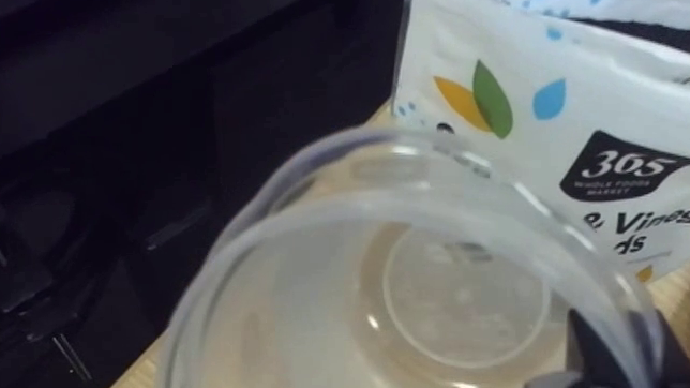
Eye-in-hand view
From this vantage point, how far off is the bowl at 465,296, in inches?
Roughly 7.9 inches.

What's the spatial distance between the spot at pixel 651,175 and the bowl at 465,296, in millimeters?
About 77 millimeters apart.

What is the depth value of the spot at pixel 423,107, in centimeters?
It's 25.1 centimeters away.

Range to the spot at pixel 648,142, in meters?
0.214 meters.

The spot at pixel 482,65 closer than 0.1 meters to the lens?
no

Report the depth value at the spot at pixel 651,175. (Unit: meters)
Maybe 0.232 meters.

